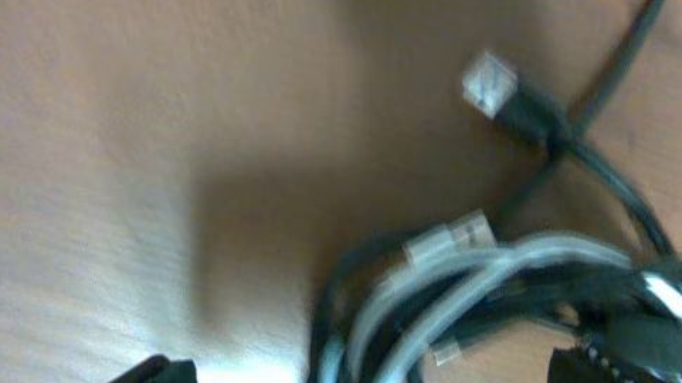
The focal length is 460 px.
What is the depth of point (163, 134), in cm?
13.2
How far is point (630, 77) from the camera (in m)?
0.158
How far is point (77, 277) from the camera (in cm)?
12.9
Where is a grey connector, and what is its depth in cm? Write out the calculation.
Position in the image: (489, 77)
Edges: (471, 104), (506, 63)
Apparent size = sqrt((506 - 471)**2 + (104 - 63)**2) = 54 px
Actual size ~ 1.8 cm
Distance from the camera = focal length * actual size / apparent size = 460 * 1.8 / 54 = 15.3 cm
